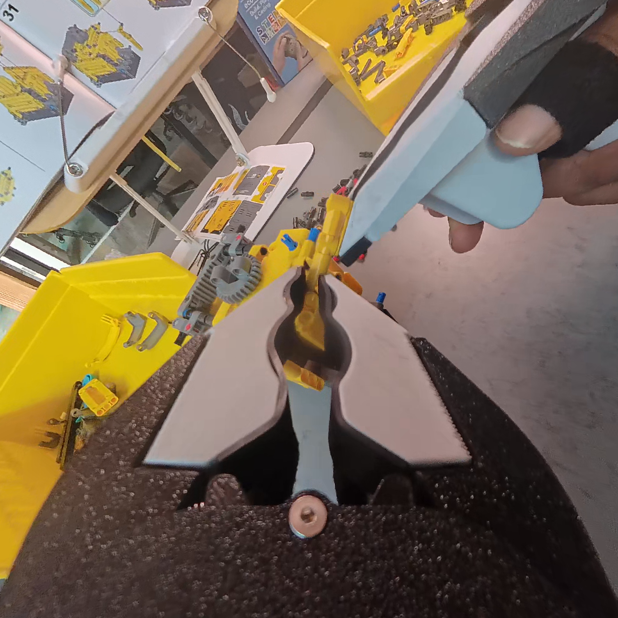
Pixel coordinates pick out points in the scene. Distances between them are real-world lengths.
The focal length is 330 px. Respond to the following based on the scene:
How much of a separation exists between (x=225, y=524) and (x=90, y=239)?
13.523 ft

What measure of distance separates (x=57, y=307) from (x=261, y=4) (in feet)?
1.727

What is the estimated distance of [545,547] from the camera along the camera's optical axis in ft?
0.169

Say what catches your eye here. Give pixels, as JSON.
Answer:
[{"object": "stand", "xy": [133, 146]}]

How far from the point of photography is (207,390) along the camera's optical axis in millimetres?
80

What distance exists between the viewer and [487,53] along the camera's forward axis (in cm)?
9.6

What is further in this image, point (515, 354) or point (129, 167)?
point (129, 167)

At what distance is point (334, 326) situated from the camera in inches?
4.13

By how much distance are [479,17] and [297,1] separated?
1.464ft

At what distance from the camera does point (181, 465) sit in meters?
0.064

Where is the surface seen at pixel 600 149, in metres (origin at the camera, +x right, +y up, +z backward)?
(0.115, 0.063, -0.127)

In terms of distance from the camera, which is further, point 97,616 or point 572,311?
point 572,311

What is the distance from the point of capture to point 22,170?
0.909 ft

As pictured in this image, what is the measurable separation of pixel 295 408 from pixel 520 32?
0.225 metres

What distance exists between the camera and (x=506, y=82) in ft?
0.305

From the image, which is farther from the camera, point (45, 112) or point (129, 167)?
point (129, 167)

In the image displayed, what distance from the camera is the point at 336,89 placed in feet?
1.517

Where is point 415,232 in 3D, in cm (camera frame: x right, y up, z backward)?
(8.5, 6.1, -25.9)
